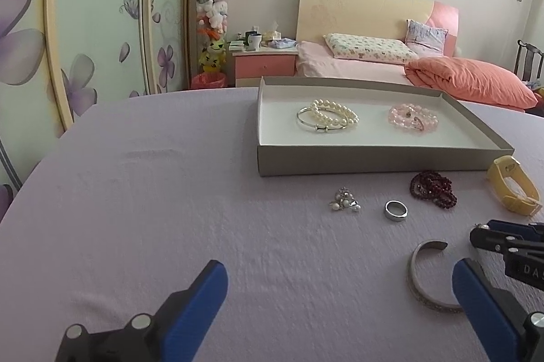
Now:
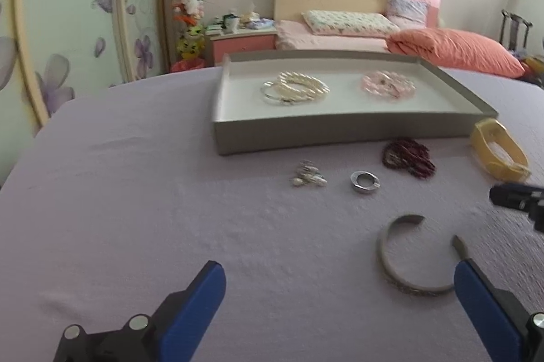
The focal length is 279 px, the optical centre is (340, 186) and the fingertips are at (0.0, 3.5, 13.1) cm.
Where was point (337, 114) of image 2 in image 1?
[371, 146]
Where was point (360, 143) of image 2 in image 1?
[391, 174]
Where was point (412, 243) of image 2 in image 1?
[437, 266]
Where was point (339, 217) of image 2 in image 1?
[373, 241]
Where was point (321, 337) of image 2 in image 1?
[359, 346]
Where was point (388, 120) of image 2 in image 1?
[415, 153]
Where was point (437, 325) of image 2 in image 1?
[457, 339]
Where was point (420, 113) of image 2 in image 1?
[444, 149]
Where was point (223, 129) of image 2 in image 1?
[264, 152]
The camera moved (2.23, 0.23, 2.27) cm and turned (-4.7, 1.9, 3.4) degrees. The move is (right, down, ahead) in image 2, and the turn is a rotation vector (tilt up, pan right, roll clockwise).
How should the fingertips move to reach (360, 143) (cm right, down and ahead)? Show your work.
In image 1: (391, 174)
Lens distortion: small
With the camera's turn undone = (391, 174) rotated by (4.7, -1.9, -3.4) degrees = (380, 148)
Disparity in x = 380 - 360 = 20 px
Pixels from centre = 380 - 340 = 40 px
Depth = (focal length × move right - pixels from centre × move ahead) / disparity = (279 × 2.23 - 40 × 2.27) / 20 = (622.17 - 90.8) / 20 = 531.37 / 20 = 26.6 cm
Right of the camera = (x - centre x) × depth / focal length = (360 - 340) × 26.6 / 279 = 1.9 cm
Down from the camera = (y - centre y) × depth / focal length = (143 - 186) × 26.6 / 279 = -4.1 cm
From the fingertips = (right, down, depth) - fingertips = (1.9, -4.1, 26.6) - (0.0, 3.5, 13.1) = (1.9, -7.6, 13.5) cm
Between the fingers? no
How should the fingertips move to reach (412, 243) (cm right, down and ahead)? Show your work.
In image 1: (437, 266)
Lens distortion: too large to triangulate
Estimated depth ≈ 19.2 cm
Right of the camera ≈ 5.1 cm
Down from the camera ≈ 4.0 cm
From the fingertips = (right, down, depth) - fingertips = (5.1, 4.0, 19.2) - (0.0, 3.5, 13.1) = (5.1, 0.5, 6.1) cm
Between the fingers? no
